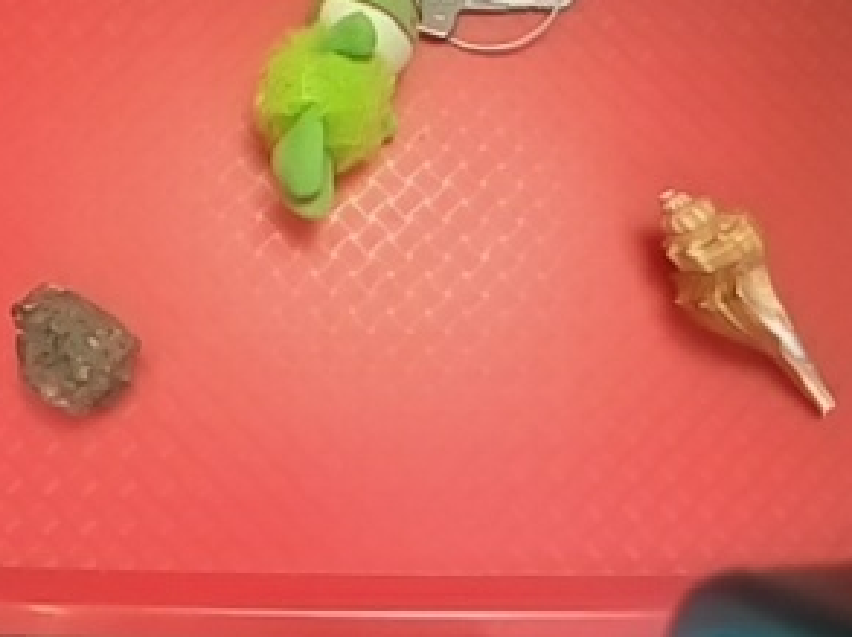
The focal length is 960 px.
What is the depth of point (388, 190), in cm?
30.5
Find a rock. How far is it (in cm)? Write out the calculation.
Location: (74, 350)
Endpoints: (13, 316), (124, 391)
Span in pixels = sqrt((124 - 13)^2 + (391 - 316)^2) = 134 px
Physical span ≈ 3.8 cm
Depth = focal length * physical span / span in pixels = 960 * 3.8 / 134 = 27.2 cm
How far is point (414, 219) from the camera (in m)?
0.304
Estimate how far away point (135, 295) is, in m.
0.301
